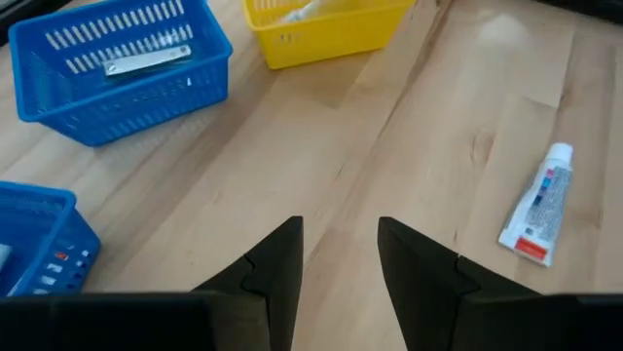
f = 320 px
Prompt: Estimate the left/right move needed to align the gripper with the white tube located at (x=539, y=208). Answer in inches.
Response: 6.3 inches right.

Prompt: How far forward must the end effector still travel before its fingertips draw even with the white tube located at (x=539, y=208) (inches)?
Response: About 4.6 inches.

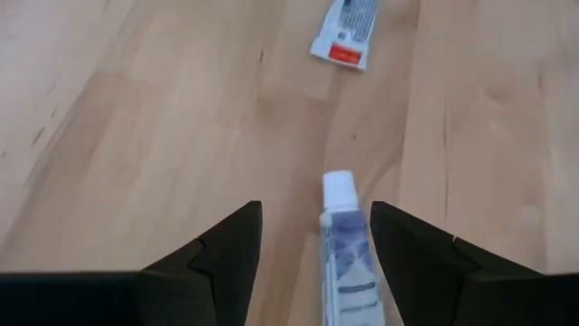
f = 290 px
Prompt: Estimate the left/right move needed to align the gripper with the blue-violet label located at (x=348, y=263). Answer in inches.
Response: 0.6 inches right.

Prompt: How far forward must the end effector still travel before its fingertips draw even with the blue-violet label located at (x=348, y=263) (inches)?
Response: About 0.5 inches.

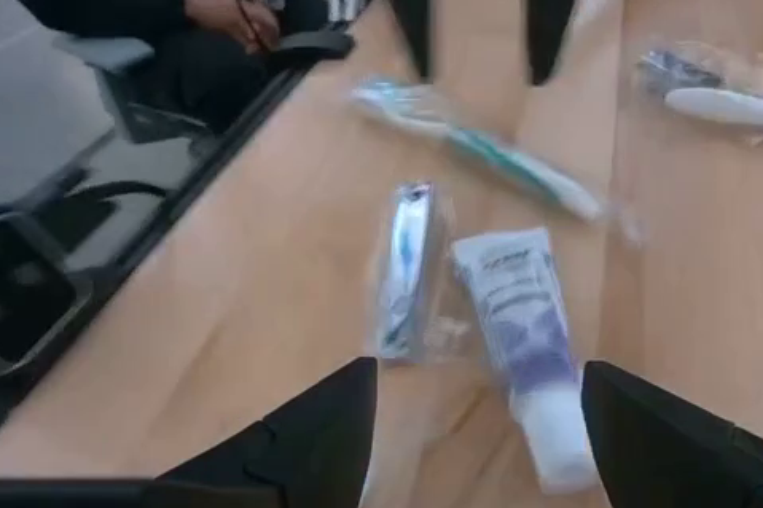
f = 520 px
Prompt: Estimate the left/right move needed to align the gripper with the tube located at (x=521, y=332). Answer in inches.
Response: 0.5 inches right.

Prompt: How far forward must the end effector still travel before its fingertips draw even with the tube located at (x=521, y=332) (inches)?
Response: About 1.6 inches.

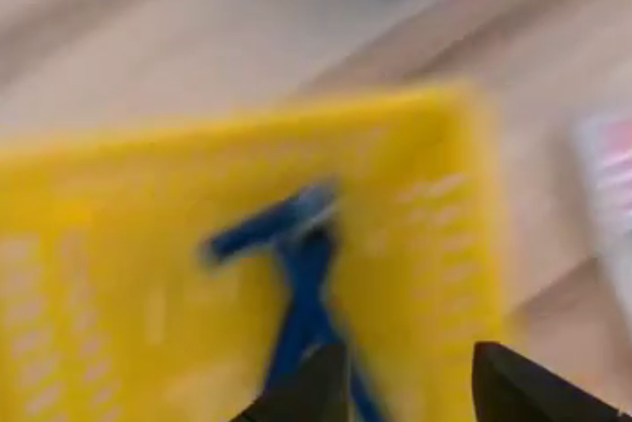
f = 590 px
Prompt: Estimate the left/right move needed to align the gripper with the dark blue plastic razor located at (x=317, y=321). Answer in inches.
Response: 0.9 inches left.

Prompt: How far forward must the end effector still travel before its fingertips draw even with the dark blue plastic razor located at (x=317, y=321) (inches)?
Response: About 2.3 inches.

